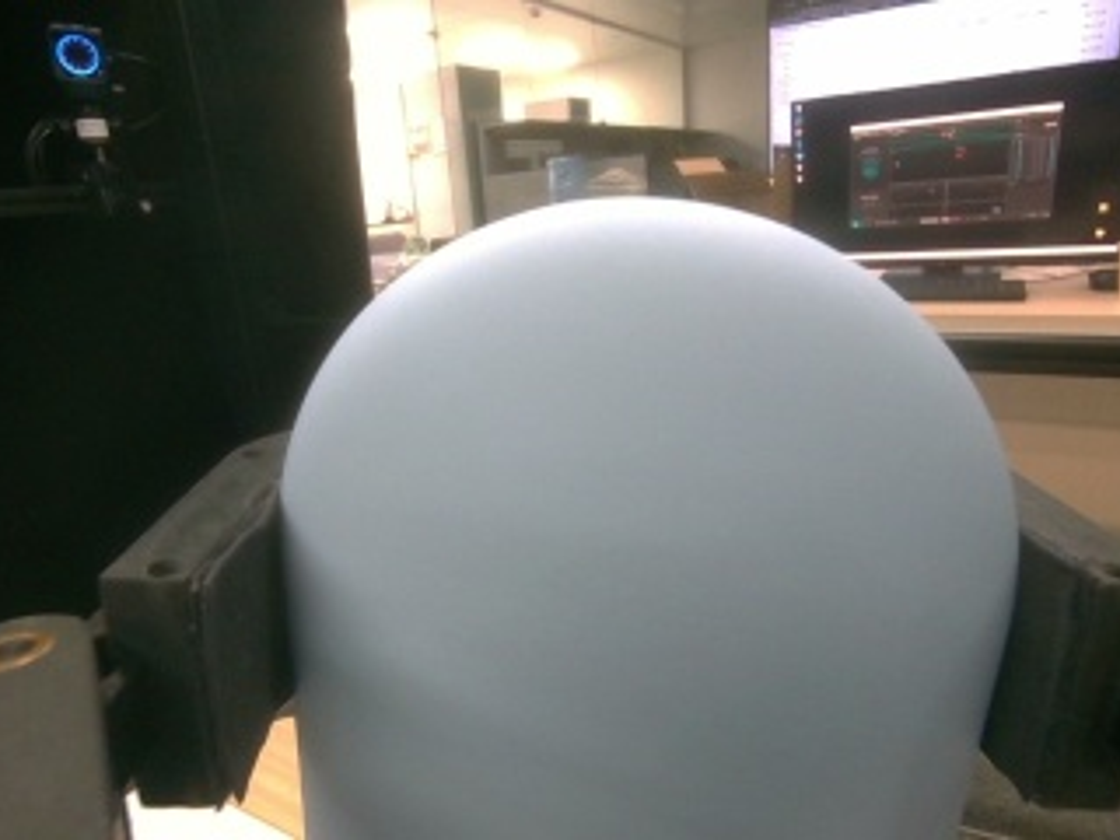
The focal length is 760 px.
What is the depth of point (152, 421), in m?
1.292
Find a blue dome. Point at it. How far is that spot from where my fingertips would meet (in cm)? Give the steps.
Where the fingertips would meet: pixel (591, 464), depth: about 11.2 cm
Blue dome: pixel (645, 526), depth: about 6.6 cm
Forward = object depth - fingertip depth = 6.6 - 11.2 = -4.6 cm
Right of the fingertips: about 0.1 cm
Down from the fingertips: about 0.3 cm
Distance = sqrt(forward^2 + right^2 + down^2) = sqrt((-4.6)^2 + 0.1^2 + 0.3^2) = 4.6 cm
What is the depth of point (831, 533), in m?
0.066
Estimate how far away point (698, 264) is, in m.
0.072
